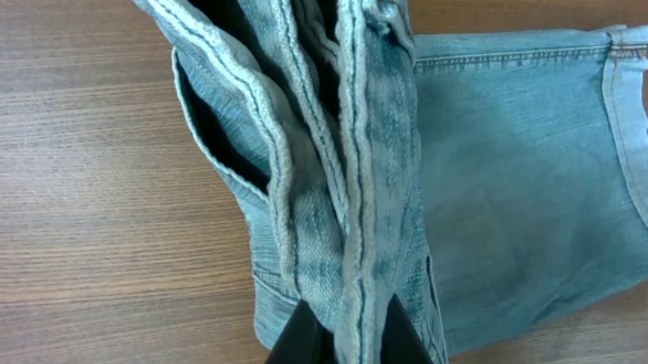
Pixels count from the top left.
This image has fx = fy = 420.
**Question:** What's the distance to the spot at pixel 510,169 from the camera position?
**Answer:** about 0.309 m

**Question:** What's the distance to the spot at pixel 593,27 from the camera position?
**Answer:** about 0.318 m

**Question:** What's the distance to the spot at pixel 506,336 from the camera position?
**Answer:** about 0.314 m

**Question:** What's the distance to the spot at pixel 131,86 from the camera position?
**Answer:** about 0.277 m

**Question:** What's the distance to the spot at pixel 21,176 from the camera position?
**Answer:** about 0.271 m

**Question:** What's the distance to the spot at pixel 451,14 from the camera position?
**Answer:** about 0.302 m

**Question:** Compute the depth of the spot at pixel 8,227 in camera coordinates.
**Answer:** about 0.271 m

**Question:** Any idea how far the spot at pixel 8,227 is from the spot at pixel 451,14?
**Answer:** about 0.330 m

